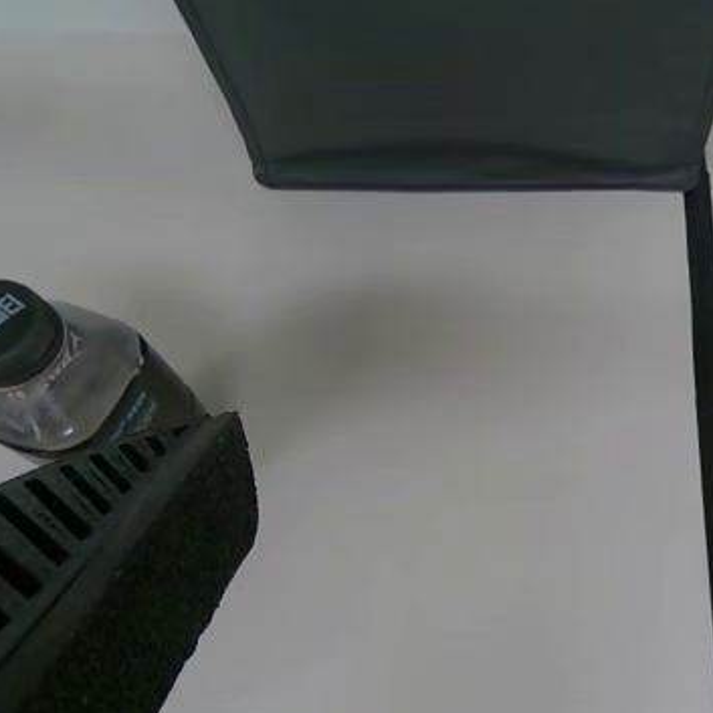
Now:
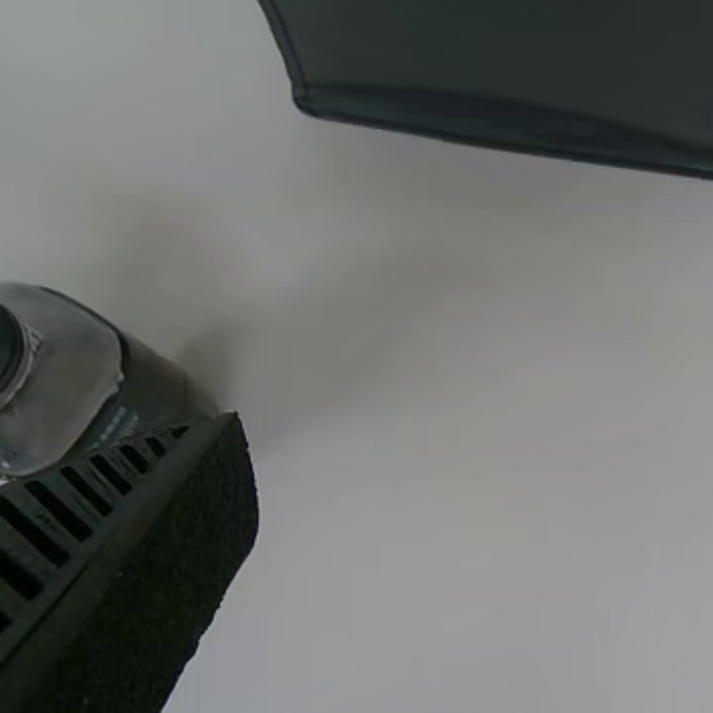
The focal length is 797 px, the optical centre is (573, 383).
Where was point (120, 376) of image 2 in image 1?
[141, 361]
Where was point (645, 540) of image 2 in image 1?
[608, 481]
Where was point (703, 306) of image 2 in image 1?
[625, 287]
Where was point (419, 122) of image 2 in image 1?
[363, 178]
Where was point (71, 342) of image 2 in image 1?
[99, 335]
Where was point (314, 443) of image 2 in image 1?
[305, 447]
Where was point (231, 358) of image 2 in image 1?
[224, 388]
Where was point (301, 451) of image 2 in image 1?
[295, 455]
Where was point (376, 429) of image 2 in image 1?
[359, 426]
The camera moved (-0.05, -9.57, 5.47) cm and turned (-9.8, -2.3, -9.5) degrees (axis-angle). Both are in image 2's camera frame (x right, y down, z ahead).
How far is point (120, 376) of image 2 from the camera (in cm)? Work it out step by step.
In image 1: (141, 361)
Lens distortion: small
Corrected for the turn = (141, 361) rotated by (9.8, 2.3, 9.5) degrees = (191, 155)
Parallax in y = 155 - 376 = -221 px
Pixels from centre = 155 - 383 = -228 px
Depth = (focal length * move down - pixels from centre * move ahead) / parallax = (797 * (-9.57) - (-228) * 5.47) / (-221) = (-7627.29 - (-1247.16)) / (-221) = -6380.13 / (-221) = 28.9 cm
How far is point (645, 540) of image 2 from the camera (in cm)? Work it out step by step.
In image 1: (608, 481)
Lens distortion: small
Corrected for the turn = (608, 481) rotated by (9.8, 2.3, 9.5) degrees = (634, 352)
Parallax in y = 352 - 540 = -188 px
Pixels from centre = 352 - 383 = -31 px
Depth = (focal length * move down - pixels from centre * move ahead) / parallax = (797 * (-9.57) - (-31) * 5.47) / (-188) = (-7627.29 - (-169.57)) / (-188) = -7457.72 / (-188) = 39.7 cm
